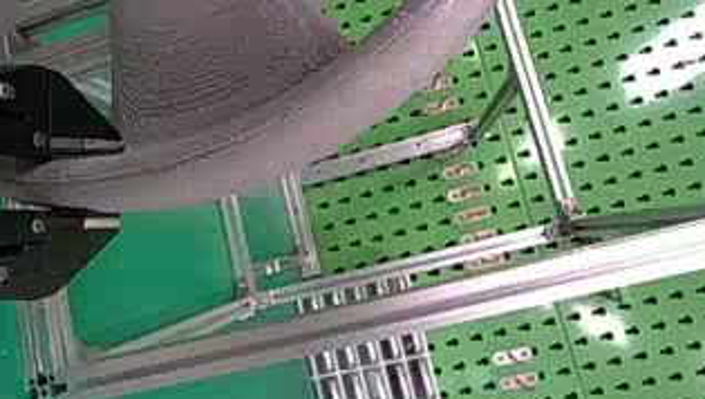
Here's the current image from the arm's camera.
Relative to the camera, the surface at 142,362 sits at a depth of 10.1 in.
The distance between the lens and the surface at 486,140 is 42.2 in.
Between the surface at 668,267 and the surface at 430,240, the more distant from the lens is the surface at 430,240.
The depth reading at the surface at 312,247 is 42.1 in.
